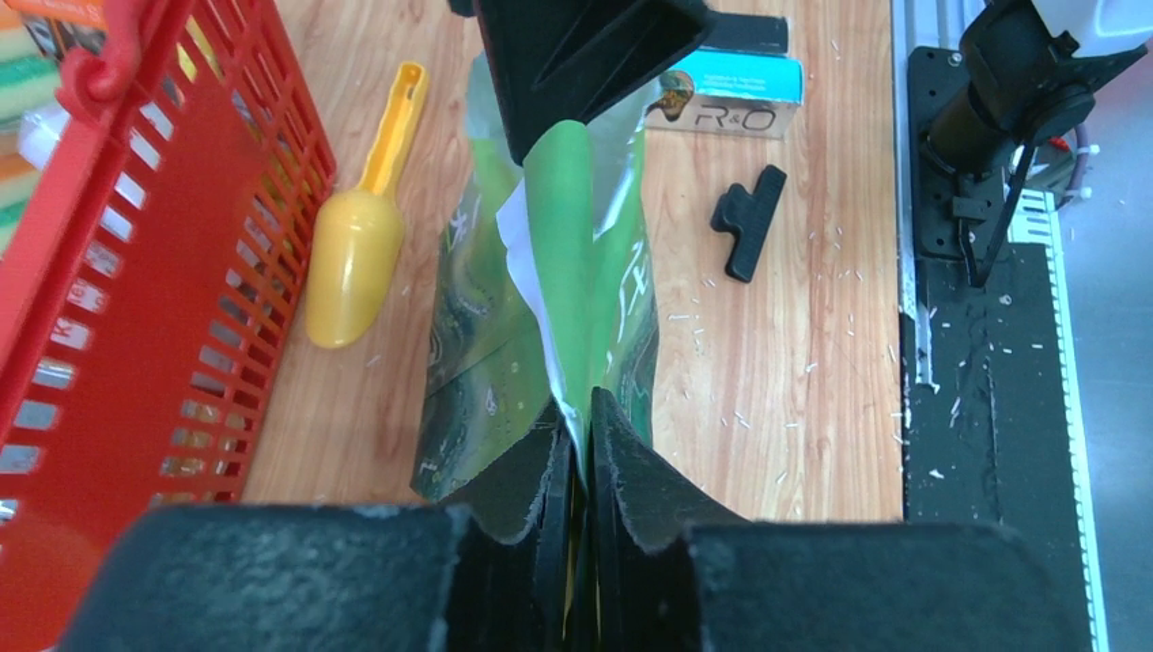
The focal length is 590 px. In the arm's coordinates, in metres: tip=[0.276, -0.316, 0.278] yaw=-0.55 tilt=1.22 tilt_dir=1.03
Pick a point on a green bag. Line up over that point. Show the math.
Green bag: at (545, 298)
Spot straight below the gripper: (581, 400)
Gap right in the image: about -0.007 m
Gap up in the image: about 0.015 m
Image right, in the arm's axes = (cos(yaw), sin(yaw)) = (cos(-0.55), sin(-0.55)) = (0.853, -0.523)
Image up, in the arm's axes = (-sin(yaw), cos(yaw)) = (0.523, 0.853)
Move = gap right * image right + gap up * image up = -0.007 * (0.853, -0.523) + 0.015 * (0.523, 0.853) = (0.002, 0.016) m
New position = tip + move = (0.276, -0.316) + (0.002, 0.016) = (0.278, -0.300) m
Distance to move = sqrt(0.002^2 + 0.016^2) = 0.016 m
Lined up before the move (within 0.02 m)? 0.016 < 0.02, so yes
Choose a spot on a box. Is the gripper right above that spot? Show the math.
Box: at (734, 84)
Spot straight below the gripper: (581, 400)
Gap right in the image: about 0.110 m
Gap up in the image: about 0.291 m
Image right, in the arm's axes = (cos(yaw), sin(yaw)) = (cos(-0.55), sin(-0.55)) = (0.853, -0.523)
Image up, in the arm's axes = (-sin(yaw), cos(yaw)) = (0.523, 0.853)
Move = gap right * image right + gap up * image up = 0.110 * (0.853, -0.523) + 0.291 * (0.523, 0.853) = (0.246, 0.191) m
New position = tip + move = (0.276, -0.316) + (0.246, 0.191) = (0.522, -0.125) m
Distance to move = sqrt(0.246^2 + 0.191^2) = 0.311 m
Lined up (within 0.02 m)? 0.311 >= 0.02, so no
